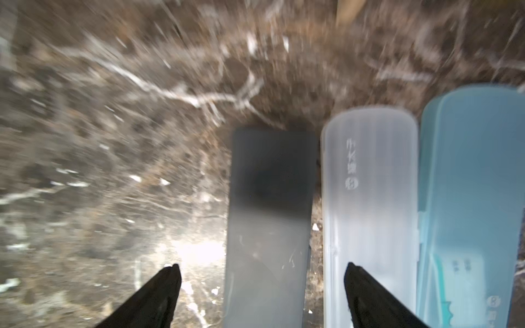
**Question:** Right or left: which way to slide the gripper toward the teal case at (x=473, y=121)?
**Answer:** Right

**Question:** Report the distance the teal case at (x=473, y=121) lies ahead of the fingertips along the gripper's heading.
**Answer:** 0.091 m

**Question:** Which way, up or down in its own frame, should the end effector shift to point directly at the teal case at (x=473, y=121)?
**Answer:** Up

